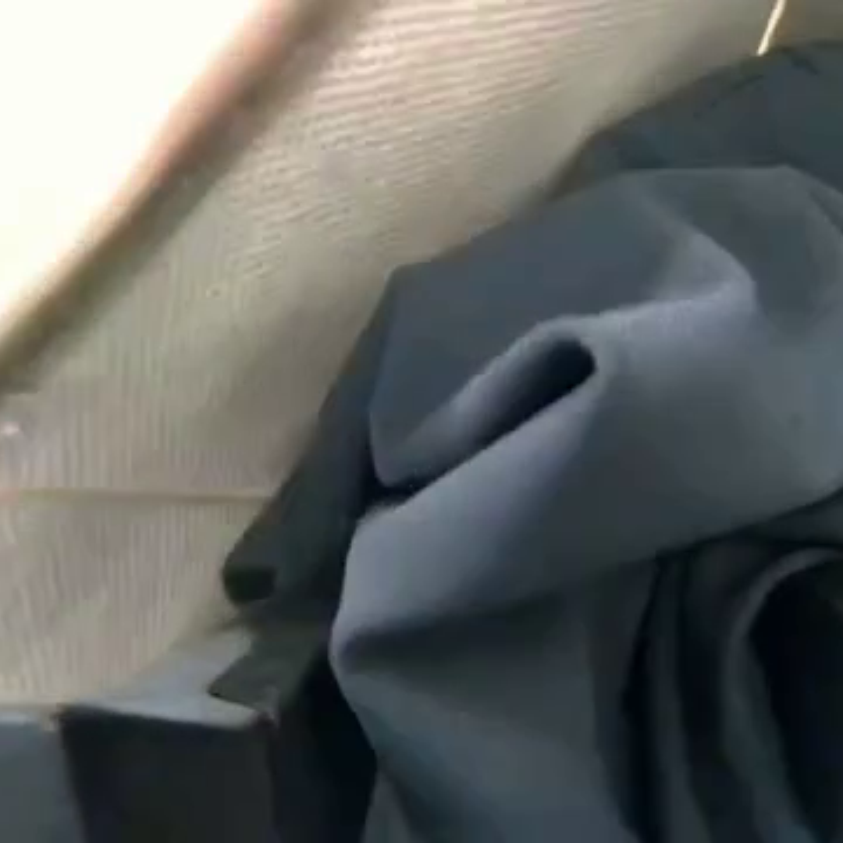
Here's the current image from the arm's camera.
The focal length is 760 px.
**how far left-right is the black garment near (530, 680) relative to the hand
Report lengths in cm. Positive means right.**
-0.8

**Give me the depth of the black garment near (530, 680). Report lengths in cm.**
8.0

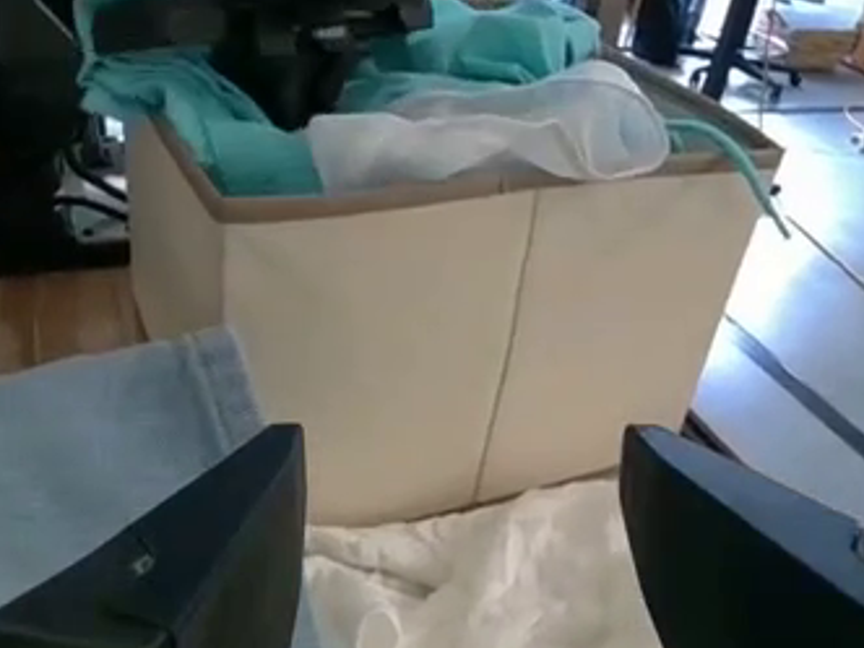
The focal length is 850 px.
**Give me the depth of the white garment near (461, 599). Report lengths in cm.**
37.4

